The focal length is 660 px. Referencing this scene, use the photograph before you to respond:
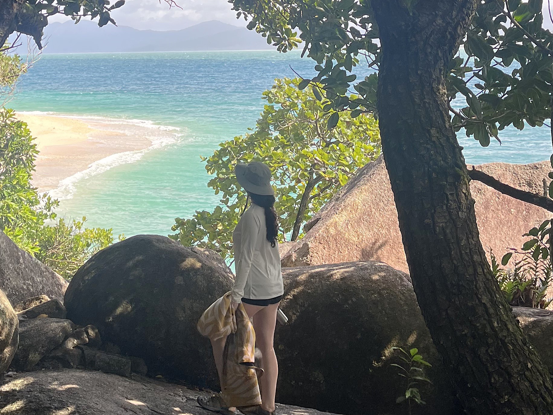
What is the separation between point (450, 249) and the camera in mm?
3451

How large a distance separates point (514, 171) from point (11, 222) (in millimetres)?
8337

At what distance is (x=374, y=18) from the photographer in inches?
152

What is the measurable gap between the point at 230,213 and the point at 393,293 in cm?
533

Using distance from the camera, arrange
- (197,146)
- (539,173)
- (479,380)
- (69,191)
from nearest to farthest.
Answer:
1. (479,380)
2. (539,173)
3. (69,191)
4. (197,146)

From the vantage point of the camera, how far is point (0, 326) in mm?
4752

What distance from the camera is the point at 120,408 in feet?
14.5

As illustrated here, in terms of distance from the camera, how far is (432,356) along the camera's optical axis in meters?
6.18

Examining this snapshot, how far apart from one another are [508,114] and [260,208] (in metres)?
1.84

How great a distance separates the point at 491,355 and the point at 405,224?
770mm

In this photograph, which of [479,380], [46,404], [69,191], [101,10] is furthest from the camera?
[69,191]

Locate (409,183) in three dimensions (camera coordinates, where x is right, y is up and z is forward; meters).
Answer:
(0.69, 0.13, 3.51)

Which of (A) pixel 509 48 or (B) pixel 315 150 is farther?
(B) pixel 315 150

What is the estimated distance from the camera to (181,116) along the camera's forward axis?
5491 centimetres

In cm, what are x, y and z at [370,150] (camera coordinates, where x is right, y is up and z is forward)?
(168, 102, 1207)

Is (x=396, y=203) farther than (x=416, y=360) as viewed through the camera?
No

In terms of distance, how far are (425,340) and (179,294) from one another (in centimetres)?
231

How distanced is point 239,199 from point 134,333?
6.06 metres

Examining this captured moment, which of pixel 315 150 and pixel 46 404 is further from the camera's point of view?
pixel 315 150

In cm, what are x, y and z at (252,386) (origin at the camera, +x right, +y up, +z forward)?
(-18, -135, 498)

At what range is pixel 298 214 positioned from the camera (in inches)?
484

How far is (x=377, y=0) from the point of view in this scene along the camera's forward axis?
373cm

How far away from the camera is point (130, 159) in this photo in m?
34.6
